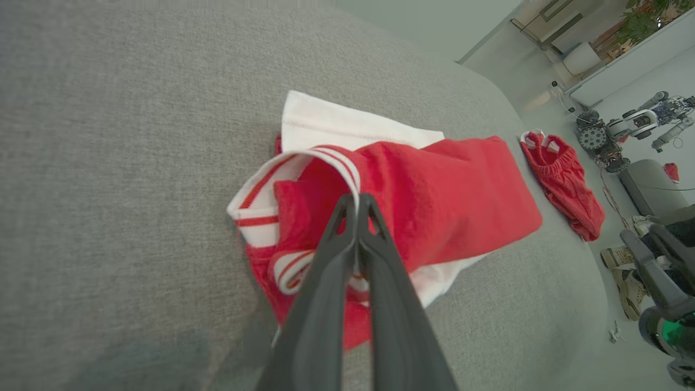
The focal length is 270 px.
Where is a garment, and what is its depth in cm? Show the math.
Position in the image: (551, 155)
Endpoints: (545, 193), (584, 174)
Size in the image = √((584 − 545)² + (193 − 174)²) = 43 px
Real size ≈ 5.5 cm
Depth = focal length × real size ÷ size in the image = 270 × 5.5 ÷ 43 = 34.5 cm
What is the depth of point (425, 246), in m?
0.117
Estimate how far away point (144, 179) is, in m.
0.109
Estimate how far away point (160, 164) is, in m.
0.115
